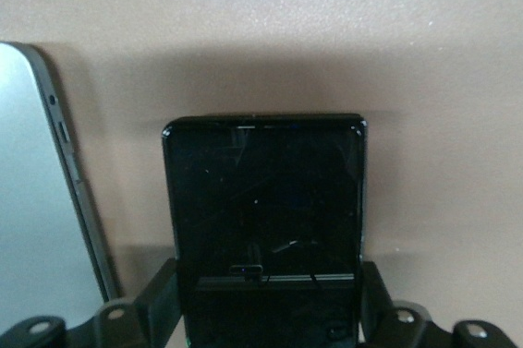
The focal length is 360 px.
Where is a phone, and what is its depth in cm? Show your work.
Pixel: (265, 188)
Edges: (176, 240), (362, 238)
Size in the image = √((362 - 176)² + (240 - 238)²) = 186 px
Physical size ≈ 7.2 cm
Distance from the camera = focal length · physical size / size in the image = 360 · 7.2 / 186 = 13.9 cm
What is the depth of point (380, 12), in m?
0.124
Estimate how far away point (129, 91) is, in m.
0.134
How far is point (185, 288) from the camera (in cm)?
14.3
